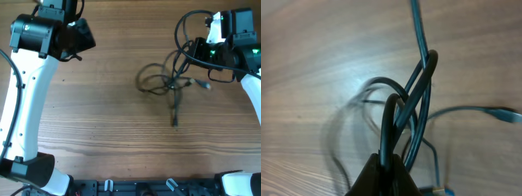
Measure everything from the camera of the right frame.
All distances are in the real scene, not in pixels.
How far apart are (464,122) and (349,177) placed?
0.941 ft

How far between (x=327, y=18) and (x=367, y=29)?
147mm

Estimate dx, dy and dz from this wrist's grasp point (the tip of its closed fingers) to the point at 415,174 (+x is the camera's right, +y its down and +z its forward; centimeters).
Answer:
(4.9, 11.0, 24.3)

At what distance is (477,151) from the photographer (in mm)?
292

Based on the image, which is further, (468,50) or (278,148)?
(278,148)

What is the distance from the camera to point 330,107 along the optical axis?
0.448 metres

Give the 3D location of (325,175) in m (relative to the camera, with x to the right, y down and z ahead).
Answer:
(-0.170, 0.198, 0.447)

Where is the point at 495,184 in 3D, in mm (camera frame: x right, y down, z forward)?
(162, 136, 278)

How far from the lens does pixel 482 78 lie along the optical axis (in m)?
0.293

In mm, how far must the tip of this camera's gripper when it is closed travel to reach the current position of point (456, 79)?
255

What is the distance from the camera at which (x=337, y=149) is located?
16.99 inches

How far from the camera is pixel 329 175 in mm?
441

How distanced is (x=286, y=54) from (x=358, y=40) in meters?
0.290

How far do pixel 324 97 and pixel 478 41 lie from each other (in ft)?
1.218

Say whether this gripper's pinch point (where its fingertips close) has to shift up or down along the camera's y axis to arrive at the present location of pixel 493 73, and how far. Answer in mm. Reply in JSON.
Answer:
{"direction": "up", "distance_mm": 73}

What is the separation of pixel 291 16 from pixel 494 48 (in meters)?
0.577

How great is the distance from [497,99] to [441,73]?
98 mm

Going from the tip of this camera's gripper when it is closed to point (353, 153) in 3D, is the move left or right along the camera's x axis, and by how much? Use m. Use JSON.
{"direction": "left", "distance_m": 0.085}

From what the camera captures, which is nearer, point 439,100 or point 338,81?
point 439,100

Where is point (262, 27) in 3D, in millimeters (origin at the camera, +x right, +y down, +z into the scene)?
(-475, -257, 626)

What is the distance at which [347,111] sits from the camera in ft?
1.386

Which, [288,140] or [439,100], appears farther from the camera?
[288,140]

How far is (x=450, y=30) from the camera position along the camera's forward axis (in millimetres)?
320

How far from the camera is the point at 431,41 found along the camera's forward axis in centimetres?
33.5

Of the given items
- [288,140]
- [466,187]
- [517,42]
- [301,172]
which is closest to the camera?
[517,42]

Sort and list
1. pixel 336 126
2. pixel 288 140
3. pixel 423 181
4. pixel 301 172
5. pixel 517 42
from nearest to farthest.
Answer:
pixel 517 42
pixel 423 181
pixel 336 126
pixel 301 172
pixel 288 140

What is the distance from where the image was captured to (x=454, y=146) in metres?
0.309
